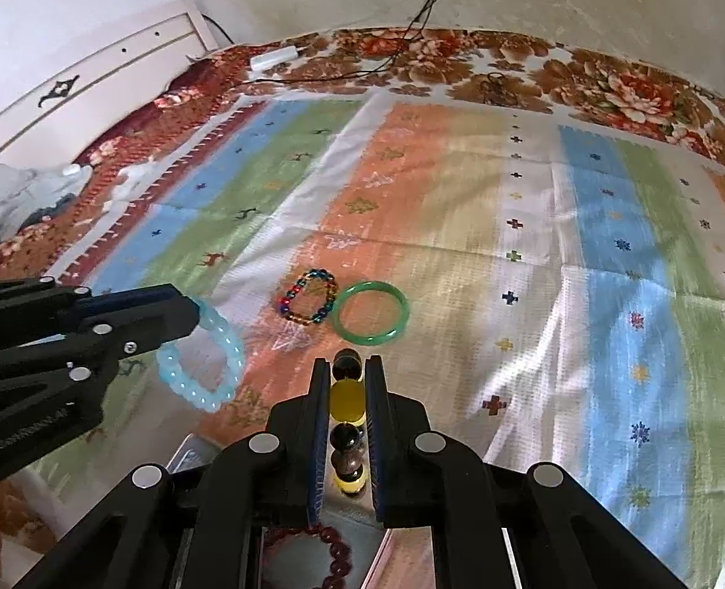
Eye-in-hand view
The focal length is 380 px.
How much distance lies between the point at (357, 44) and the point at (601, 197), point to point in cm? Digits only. 79.4
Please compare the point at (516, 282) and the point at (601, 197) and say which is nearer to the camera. point at (516, 282)
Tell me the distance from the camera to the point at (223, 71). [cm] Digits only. 90.8
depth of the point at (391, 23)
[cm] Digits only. 86.8
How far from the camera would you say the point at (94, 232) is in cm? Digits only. 50.4
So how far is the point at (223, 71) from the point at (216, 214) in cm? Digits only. 71.0
